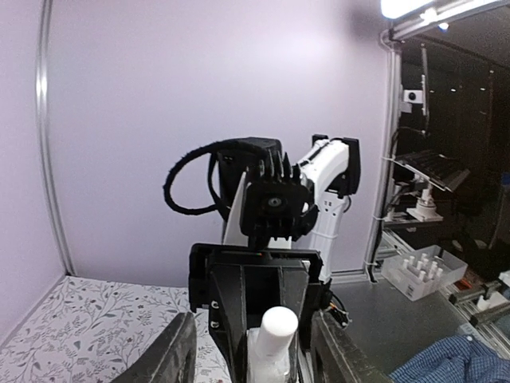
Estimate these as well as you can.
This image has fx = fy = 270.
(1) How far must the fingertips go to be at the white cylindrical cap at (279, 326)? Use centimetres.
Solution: approx 1.8cm
